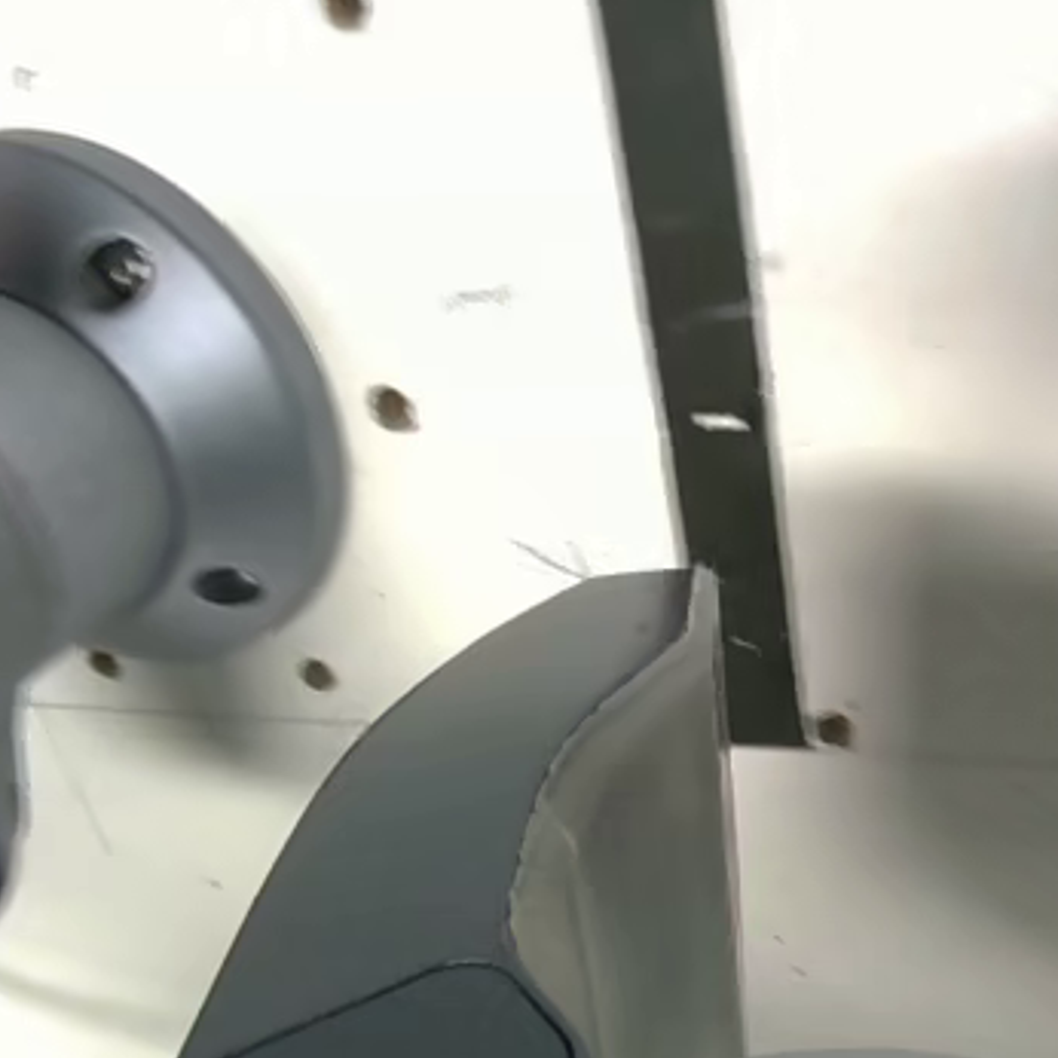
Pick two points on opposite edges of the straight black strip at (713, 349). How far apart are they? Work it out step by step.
Real size: about 1.8 cm
Edges: (654, 359), (760, 343)
Size in pixels = sqrt((760 - 654)^2 + (359 - 343)^2) = 107 px
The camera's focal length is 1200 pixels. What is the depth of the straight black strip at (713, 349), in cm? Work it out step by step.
Distance = focal length * real size / size in pixels = 1200 * 1.8 / 107 = 20.2 cm
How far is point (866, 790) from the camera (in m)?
0.24
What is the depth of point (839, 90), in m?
0.17
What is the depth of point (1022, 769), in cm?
22.8
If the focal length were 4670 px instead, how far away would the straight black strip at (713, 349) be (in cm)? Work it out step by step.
Distance = focal length * real size / size in pixels = 4670 * 1.8 / 107 = 78.6 cm
